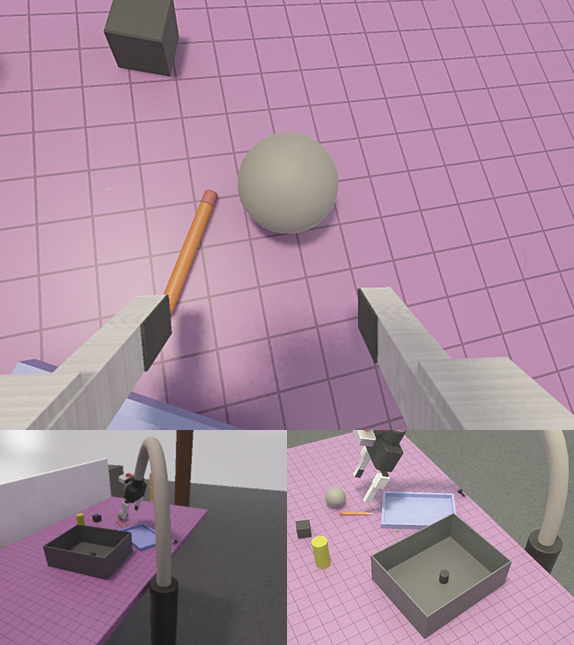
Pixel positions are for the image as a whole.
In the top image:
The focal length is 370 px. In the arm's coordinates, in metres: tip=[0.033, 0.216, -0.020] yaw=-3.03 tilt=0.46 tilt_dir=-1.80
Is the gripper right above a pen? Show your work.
Pen: at (190, 247)
Going straight down, the gripper lands at: (254, 314)
Error right in the picture ≈ -0.036 m
Error up in the picture ≈ 0.038 m
Picture right, in the arm's axes = (cos(yaw), sin(yaw)) = (cos(-3.03), sin(-3.03)) = (-0.994, -0.111)
Picture up, in the arm's axes = (-sin(yaw), cos(yaw)) = (0.111, -0.994)
Move = error right × picture right + error up × picture up = -0.036 × (-0.994, -0.111) + 0.038 × (0.111, -0.994) = (0.040, -0.034) m
Target = tip + move = (0.033, 0.216) + (0.040, -0.034) = (0.073, 0.182) m
Length of the move = √(0.040² + (-0.034)²) = 0.052 m
Lined up (within 0.02 m)? 0.052 ≥ 0.02, so no
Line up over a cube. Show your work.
Cube: at (142, 35)
Going straight down, the gripper lands at: (254, 314)
Error right in the picture ≈ -0.066 m
Error up in the picture ≈ 0.159 m
Picture right, in the arm's axes = (cos(yaw), sin(yaw)) = (cos(-3.03), sin(-3.03)) = (-0.994, -0.111)
Picture up, in the arm's axes = (-sin(yaw), cos(yaw)) = (0.111, -0.994)
Move = error right × picture right + error up × picture up = -0.066 × (-0.994, -0.111) + 0.159 × (0.111, -0.994) = (0.083, -0.151) m
Target = tip + move = (0.033, 0.216) + (0.083, -0.151) = (0.116, 0.065) m
Length of the move = √(0.083² + (-0.151)²) = 0.172 m
Lined up before the move (within 0.02 m)? 0.172 ≥ 0.02, so no
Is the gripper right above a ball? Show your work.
Ball: at (288, 183)
Going straight down, the gripper lands at: (254, 314)
Error right in the picture ≈ 0.014 m
Error up in the picture ≈ 0.061 m
Picture right, in the arm's axes = (cos(yaw), sin(yaw)) = (cos(-3.03), sin(-3.03)) = (-0.994, -0.111)
Picture up, in the arm's axes = (-sin(yaw), cos(yaw)) = (0.111, -0.994)
Move = error right × picture right + error up × picture up = 0.014 × (-0.994, -0.111) + 0.061 × (0.111, -0.994) = (-0.007, -0.062) m
Target = tip + move = (0.033, 0.216) + (-0.007, -0.062) = (0.026, 0.154) m
Length of the move = √((-0.007)² + (-0.062)²) = 0.062 m
Lined up (within 0.02 m)? 0.062 ≥ 0.02, so no
